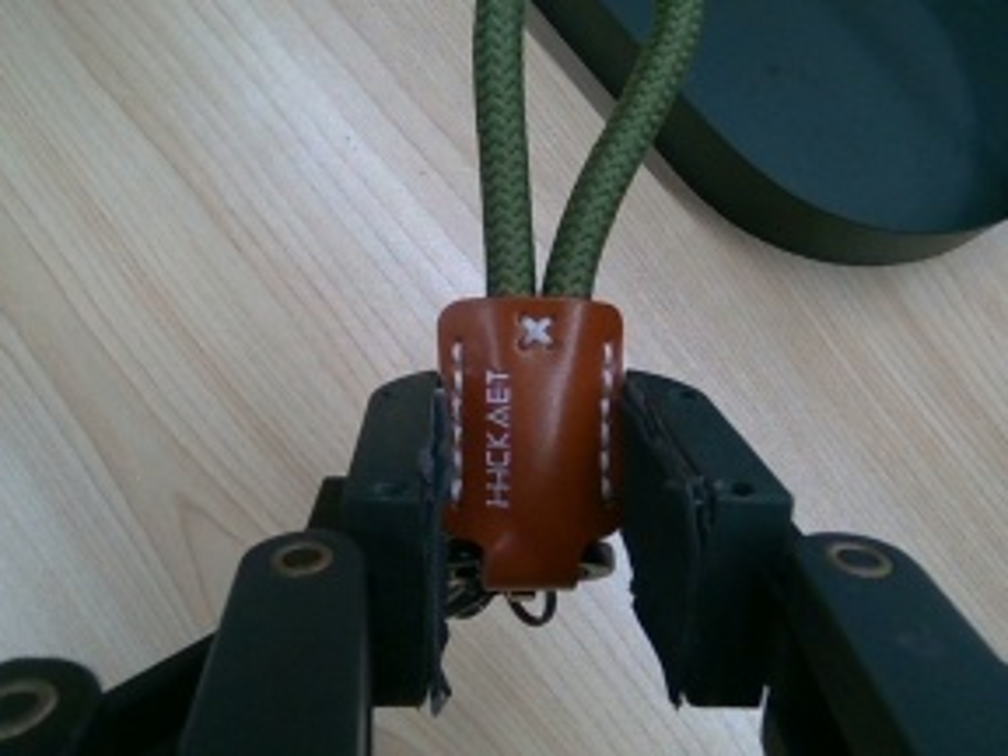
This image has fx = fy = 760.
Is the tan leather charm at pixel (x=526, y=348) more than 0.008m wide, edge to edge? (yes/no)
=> Yes.
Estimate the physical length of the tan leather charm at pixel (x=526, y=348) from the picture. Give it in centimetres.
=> close to 3.2cm
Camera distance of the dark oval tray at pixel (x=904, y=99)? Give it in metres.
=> Estimated at 0.252m.
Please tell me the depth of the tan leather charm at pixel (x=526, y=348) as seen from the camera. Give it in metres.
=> 0.084m.
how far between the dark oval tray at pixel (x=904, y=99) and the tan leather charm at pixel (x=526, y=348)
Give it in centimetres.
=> It's about 23.8cm.
